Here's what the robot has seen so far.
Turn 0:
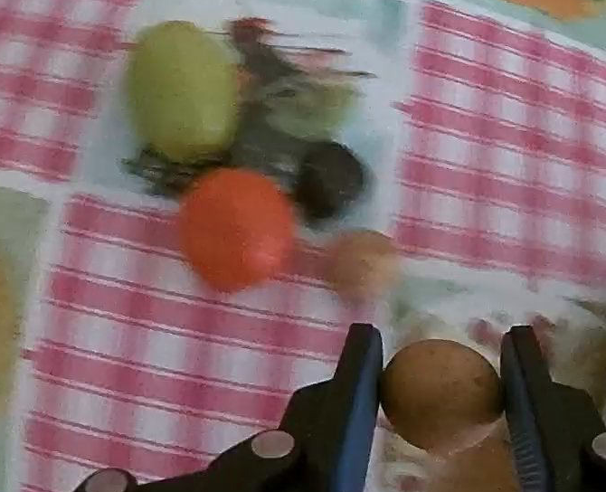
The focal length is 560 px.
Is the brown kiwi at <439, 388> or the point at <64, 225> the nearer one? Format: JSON {"answer": "brown kiwi at <439, 388>"}
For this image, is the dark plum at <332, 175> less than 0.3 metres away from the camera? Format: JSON {"answer": true}
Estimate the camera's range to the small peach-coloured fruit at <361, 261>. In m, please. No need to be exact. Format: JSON {"answer_m": 0.18}
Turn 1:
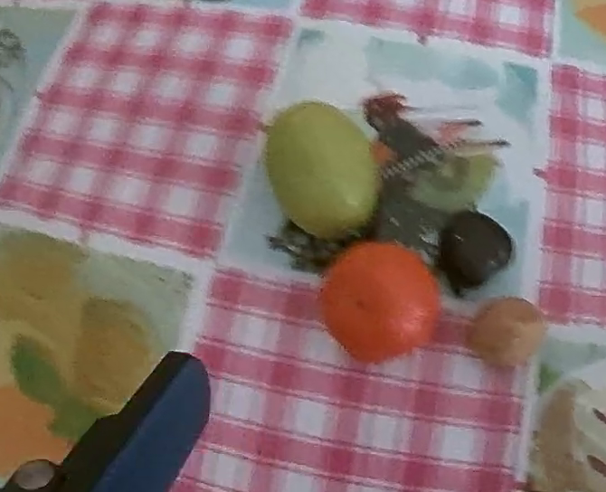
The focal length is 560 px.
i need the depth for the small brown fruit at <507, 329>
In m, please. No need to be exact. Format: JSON {"answer_m": 0.17}
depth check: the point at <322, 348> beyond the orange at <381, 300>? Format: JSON {"answer": true}
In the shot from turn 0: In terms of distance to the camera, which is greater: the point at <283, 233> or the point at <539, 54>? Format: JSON {"answer": "point at <539, 54>"}
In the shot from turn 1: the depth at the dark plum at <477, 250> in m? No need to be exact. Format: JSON {"answer_m": 0.18}
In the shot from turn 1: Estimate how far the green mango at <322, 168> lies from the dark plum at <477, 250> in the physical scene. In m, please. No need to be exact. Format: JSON {"answer_m": 0.06}
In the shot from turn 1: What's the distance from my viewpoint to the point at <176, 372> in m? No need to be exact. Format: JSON {"answer_m": 0.10}
